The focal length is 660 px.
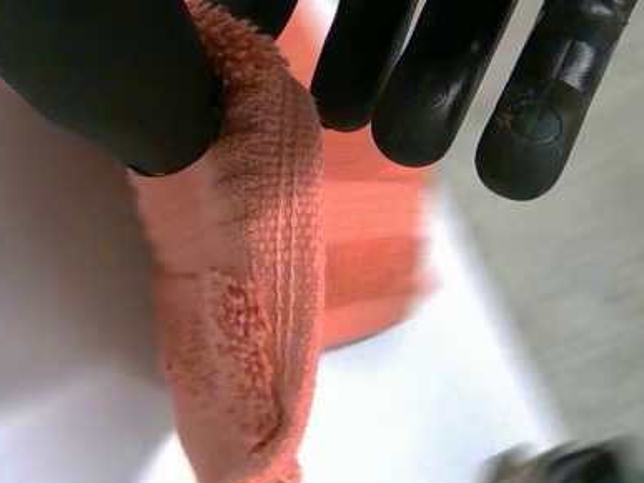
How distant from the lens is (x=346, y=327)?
1.251 feet

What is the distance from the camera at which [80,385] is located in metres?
0.199

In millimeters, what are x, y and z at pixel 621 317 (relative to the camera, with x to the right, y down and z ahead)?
(260, 65, 577)

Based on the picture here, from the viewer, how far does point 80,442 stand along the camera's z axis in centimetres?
19.4

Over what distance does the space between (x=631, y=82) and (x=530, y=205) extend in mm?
135

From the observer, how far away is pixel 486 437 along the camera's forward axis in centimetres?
52.9

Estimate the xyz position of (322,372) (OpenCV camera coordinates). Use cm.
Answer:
(0.0, 6.4, 33.4)

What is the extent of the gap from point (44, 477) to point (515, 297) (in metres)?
0.494

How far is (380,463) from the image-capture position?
34.4cm

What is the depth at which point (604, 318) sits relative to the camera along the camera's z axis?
0.581 meters

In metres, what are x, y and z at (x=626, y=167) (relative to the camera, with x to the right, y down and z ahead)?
(0.261, -0.064, 0.558)

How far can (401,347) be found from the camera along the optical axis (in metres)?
0.445

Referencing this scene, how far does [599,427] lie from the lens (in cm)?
59.6

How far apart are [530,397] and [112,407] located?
0.490 metres

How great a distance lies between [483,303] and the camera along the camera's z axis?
621 mm
